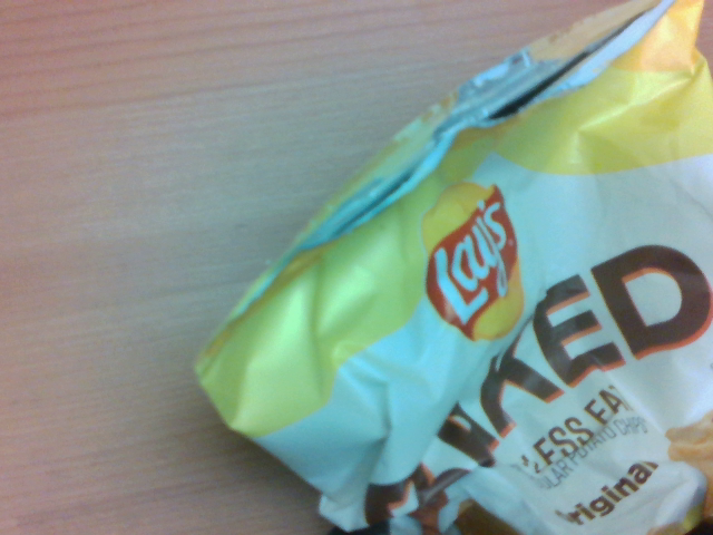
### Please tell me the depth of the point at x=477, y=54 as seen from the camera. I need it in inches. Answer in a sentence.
In camera coordinates, the point at x=477, y=54 has a depth of 5.2 in.

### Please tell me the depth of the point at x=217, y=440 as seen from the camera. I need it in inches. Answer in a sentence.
In camera coordinates, the point at x=217, y=440 has a depth of 5.1 in.

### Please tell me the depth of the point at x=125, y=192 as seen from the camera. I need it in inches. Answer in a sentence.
In camera coordinates, the point at x=125, y=192 has a depth of 5.1 in.

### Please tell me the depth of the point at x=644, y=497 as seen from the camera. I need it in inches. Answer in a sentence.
In camera coordinates, the point at x=644, y=497 has a depth of 3.7 in.

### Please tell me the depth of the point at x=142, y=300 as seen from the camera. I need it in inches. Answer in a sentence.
In camera coordinates, the point at x=142, y=300 has a depth of 5.1 in.

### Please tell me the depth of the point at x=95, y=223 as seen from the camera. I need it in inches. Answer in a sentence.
In camera coordinates, the point at x=95, y=223 has a depth of 5.1 in.

